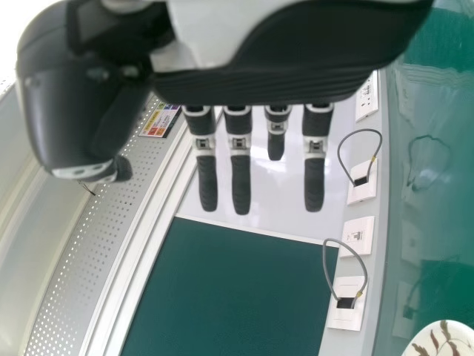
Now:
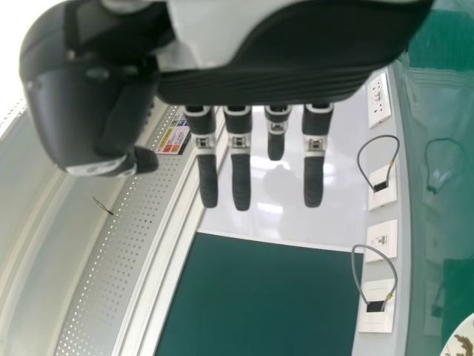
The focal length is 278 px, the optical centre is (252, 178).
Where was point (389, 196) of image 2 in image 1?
[368, 192]
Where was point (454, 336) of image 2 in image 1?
[412, 344]
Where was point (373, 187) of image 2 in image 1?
[353, 181]
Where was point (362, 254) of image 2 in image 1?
[337, 248]
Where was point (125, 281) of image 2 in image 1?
[102, 262]
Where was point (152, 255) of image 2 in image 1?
[130, 237]
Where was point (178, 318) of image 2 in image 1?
[151, 302]
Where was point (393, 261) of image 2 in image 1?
[365, 258]
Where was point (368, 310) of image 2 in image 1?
[338, 306]
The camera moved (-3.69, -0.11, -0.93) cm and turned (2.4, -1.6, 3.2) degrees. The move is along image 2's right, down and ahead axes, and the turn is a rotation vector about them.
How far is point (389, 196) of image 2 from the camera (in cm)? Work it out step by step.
In image 1: (368, 192)
Lens distortion: too large to triangulate
Depth ≈ 66.4 cm
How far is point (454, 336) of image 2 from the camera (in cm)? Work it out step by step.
In image 1: (412, 344)
Lens distortion: too large to triangulate
Depth ≈ 20.4 cm
